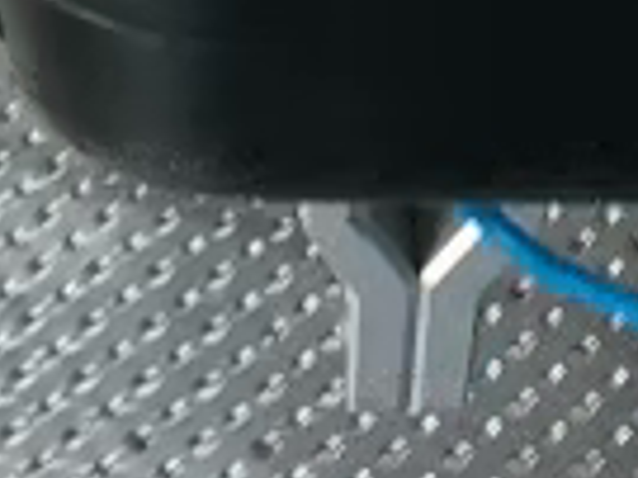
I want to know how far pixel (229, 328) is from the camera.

Approx. 47 cm

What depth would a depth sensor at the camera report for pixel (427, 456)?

Approx. 44 cm

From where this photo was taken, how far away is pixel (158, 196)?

Approx. 49 cm

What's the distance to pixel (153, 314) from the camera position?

Approx. 47 cm

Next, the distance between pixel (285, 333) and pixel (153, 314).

Approx. 4 cm

